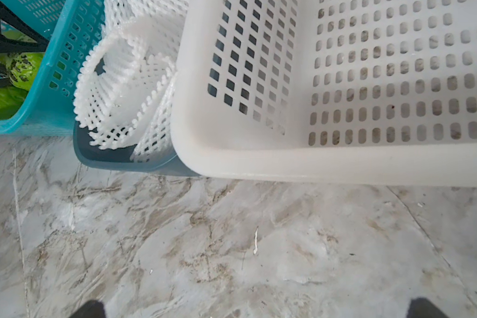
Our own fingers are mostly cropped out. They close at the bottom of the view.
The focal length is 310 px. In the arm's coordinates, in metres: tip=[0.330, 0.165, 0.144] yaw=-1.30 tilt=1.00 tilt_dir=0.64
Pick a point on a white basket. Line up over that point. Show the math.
White basket: at (448, 21)
Going straight down, the gripper lands at: (360, 306)
Offset right in the picture: about 0.085 m
Offset up in the picture: about 0.169 m
Picture right, in the arm's axes = (cos(yaw), sin(yaw)) = (cos(-1.30), sin(-1.30)) = (0.267, -0.964)
Picture up, in the arm's axes = (-sin(yaw), cos(yaw)) = (0.964, 0.267)
Move = offset right * picture right + offset up * picture up = 0.085 * (0.267, -0.964) + 0.169 * (0.964, 0.267) = (0.186, -0.037) m
Goal = tip + move = (0.330, 0.165) + (0.186, -0.037) = (0.516, 0.128) m
Distance to move = sqrt(0.186^2 + (-0.037)^2) = 0.190 m
Lined up before the move (within 0.02 m)? 0.190 >= 0.02, so no
